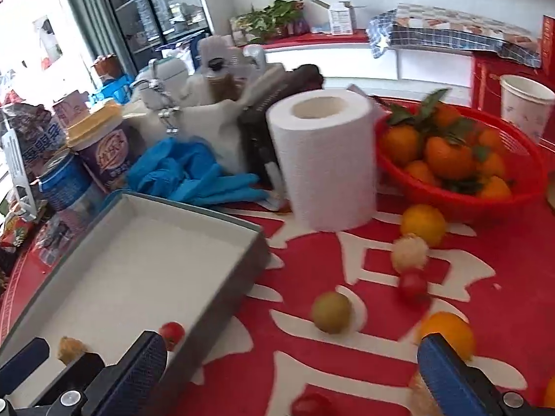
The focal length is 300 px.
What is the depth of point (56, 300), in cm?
25.9
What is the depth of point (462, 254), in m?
0.21
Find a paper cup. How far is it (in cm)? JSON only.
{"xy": [526, 108], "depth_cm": 23.2}
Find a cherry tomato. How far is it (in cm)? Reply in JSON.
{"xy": [311, 410], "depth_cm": 14.8}
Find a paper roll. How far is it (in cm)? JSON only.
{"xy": [327, 157], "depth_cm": 20.4}
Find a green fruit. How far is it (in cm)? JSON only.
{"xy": [332, 312], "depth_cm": 18.6}
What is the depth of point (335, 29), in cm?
135.2
